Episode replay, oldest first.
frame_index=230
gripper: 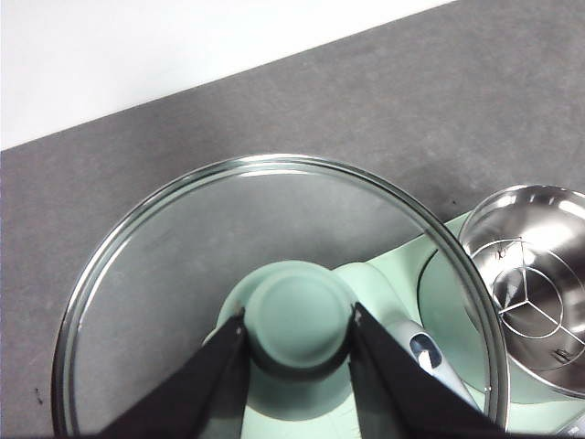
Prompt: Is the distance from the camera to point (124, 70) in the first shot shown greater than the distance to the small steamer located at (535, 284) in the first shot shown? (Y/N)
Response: Y

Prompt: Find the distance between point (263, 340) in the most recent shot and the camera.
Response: 10.5 cm

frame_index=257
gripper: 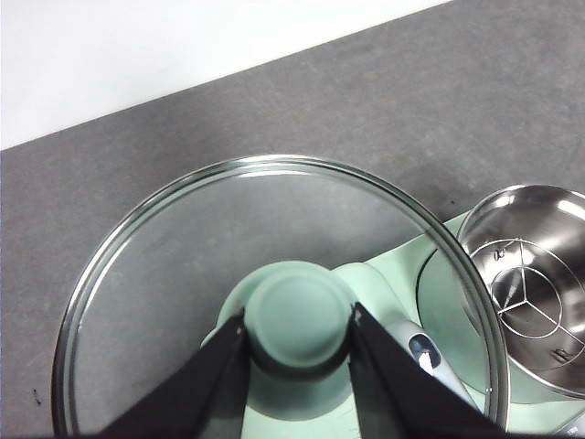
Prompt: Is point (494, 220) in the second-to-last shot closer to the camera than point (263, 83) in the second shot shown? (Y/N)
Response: Y

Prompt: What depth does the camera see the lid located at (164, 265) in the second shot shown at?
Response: 42.8 cm

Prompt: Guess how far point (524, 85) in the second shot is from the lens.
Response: 56.8 cm

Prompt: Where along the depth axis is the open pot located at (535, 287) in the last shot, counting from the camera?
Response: 37.0 cm

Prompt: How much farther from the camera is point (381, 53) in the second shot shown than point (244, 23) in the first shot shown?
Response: 8.7 cm

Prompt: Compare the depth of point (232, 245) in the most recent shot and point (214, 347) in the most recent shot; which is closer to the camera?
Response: point (214, 347) in the most recent shot

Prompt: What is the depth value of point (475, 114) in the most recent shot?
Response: 54.0 cm

